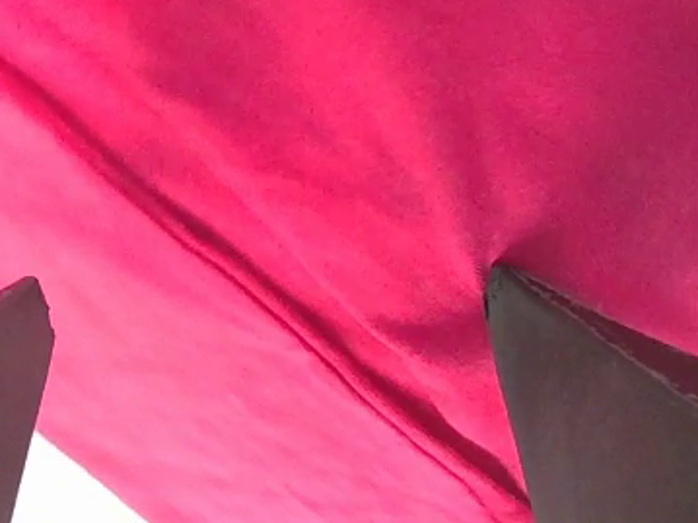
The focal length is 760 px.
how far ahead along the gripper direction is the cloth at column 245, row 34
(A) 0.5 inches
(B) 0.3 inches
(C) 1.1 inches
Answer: (C) 1.1 inches
